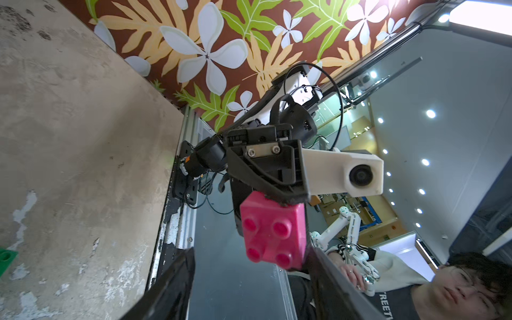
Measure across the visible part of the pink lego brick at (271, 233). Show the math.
Actual span ≈ 3.2 cm
Edges: (265, 261), (278, 203)
Span in the image = sqrt((278 - 265)^2 + (261 - 203)^2) = 59 px
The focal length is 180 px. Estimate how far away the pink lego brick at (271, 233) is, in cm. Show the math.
Depth = focal length * actual span / span in the image = 180 * 3.2 / 59 = 9.8 cm
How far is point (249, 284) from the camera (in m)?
0.521
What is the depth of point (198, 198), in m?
0.516
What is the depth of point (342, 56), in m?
0.667
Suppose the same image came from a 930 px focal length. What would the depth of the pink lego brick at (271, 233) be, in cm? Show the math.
Depth = focal length * actual span / span in the image = 930 * 3.2 / 59 = 50.4 cm
